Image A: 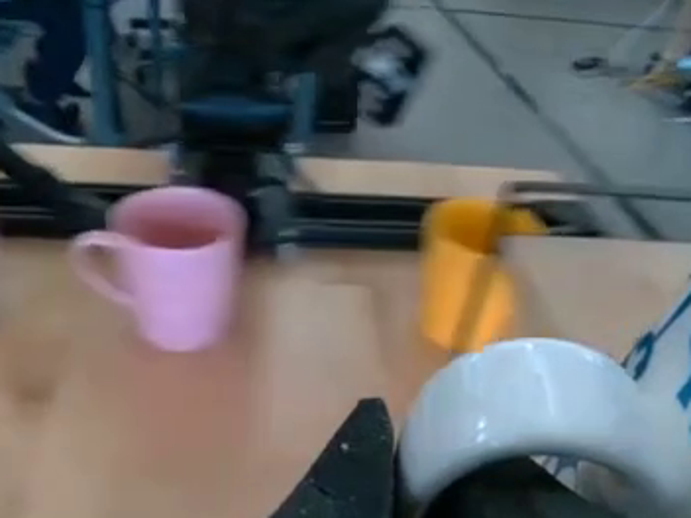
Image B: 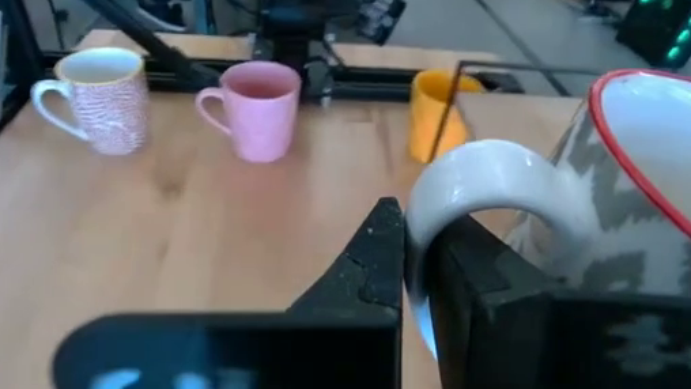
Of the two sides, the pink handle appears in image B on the left.
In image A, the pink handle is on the left.
